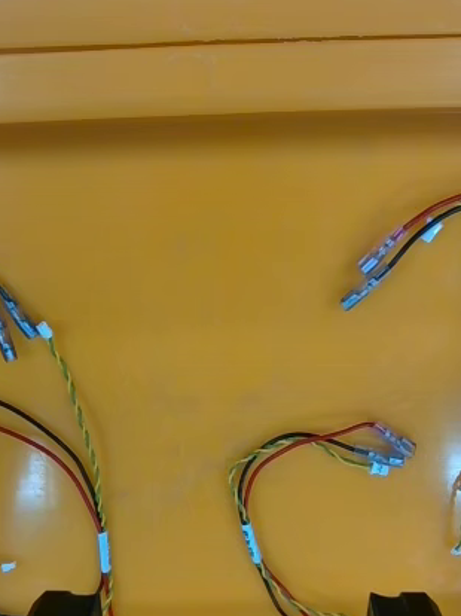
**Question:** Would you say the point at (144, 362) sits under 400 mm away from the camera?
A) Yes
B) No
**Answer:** A) Yes

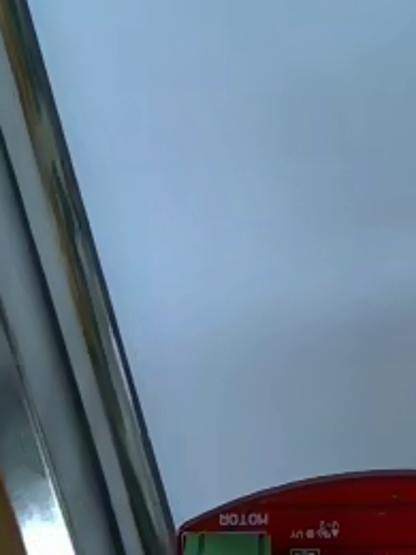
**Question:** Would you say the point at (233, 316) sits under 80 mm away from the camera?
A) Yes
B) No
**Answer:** B) No

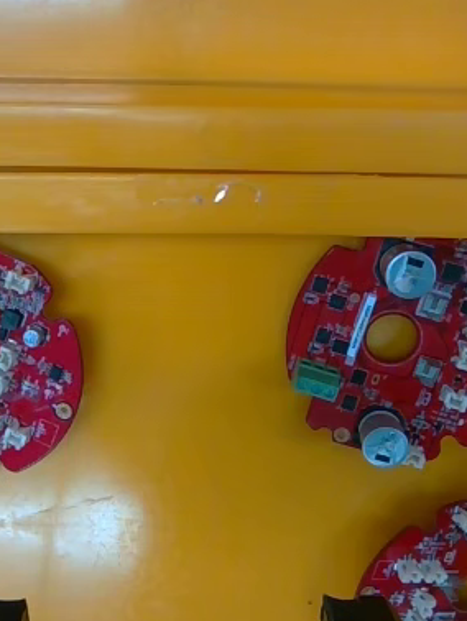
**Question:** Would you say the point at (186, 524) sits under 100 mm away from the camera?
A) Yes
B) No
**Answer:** B) No

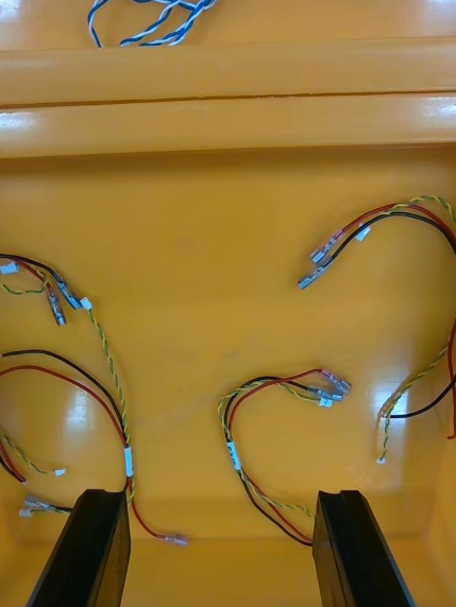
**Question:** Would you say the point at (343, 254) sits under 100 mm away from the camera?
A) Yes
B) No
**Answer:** B) No

